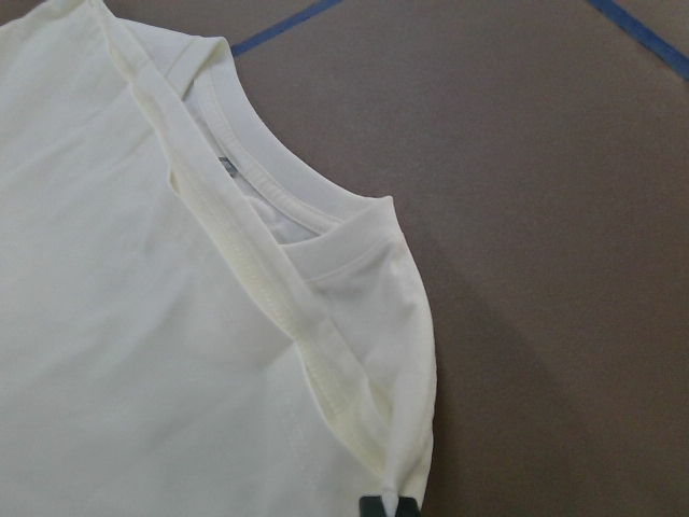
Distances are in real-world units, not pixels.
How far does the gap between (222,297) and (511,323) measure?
13.2 cm

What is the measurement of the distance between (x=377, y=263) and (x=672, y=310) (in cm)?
12.0

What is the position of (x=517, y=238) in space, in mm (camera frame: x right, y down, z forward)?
(77, -8, 223)

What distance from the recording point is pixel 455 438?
0.19 metres

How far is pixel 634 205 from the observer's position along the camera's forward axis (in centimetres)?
21.8

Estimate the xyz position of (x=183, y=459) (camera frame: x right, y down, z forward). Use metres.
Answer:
(-0.068, 0.084, 0.208)

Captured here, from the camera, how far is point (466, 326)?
8.25 inches

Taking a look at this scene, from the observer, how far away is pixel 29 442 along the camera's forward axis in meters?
0.23

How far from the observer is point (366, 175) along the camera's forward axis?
256mm

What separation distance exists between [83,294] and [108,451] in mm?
83

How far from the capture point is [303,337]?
21.9 centimetres

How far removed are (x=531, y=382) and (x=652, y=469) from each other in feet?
0.16

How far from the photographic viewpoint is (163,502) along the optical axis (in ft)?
0.66

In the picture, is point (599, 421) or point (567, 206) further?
point (567, 206)

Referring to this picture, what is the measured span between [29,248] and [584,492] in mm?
295

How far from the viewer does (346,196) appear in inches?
9.87

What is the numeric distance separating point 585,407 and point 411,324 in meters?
0.07

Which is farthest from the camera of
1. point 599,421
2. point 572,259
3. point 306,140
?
point 306,140

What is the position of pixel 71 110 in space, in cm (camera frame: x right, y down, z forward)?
(-18.1, -9.7, 32.7)

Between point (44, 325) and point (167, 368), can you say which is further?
point (44, 325)

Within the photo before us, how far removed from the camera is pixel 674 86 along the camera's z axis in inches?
9.46

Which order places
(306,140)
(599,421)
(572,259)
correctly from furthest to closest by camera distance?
(306,140)
(572,259)
(599,421)

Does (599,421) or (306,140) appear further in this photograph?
(306,140)
